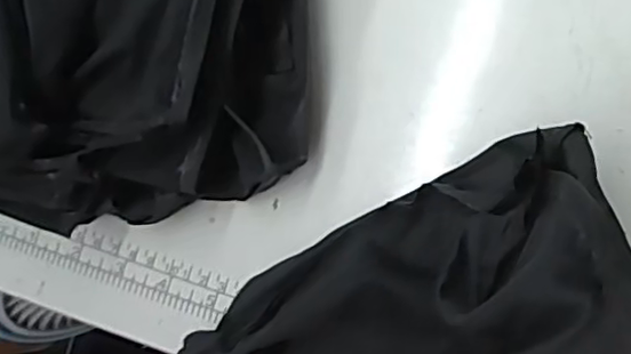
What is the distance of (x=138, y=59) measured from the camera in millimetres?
316

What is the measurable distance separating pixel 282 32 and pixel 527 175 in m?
0.159

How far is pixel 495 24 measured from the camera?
0.314m

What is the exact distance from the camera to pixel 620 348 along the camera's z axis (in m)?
0.184

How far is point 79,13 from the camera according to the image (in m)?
0.320

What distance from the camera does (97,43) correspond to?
32.4 centimetres

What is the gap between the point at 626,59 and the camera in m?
0.288

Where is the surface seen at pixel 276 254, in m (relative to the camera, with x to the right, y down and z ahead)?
(-0.016, 0.037, 0.335)

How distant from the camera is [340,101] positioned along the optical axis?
33.4cm

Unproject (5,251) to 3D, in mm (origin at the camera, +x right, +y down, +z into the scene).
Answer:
(-150, 40, 396)

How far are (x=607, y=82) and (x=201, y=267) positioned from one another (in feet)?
0.694

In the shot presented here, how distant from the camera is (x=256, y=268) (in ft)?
1.110

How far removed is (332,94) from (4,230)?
18.4cm

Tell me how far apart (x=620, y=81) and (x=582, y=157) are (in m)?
0.087

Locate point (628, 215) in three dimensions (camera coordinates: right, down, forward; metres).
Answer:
(0.136, 0.016, 0.277)

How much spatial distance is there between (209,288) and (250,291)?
0.028m

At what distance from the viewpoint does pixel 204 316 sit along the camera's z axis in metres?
0.347

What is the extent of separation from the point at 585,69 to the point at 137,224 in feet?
0.744
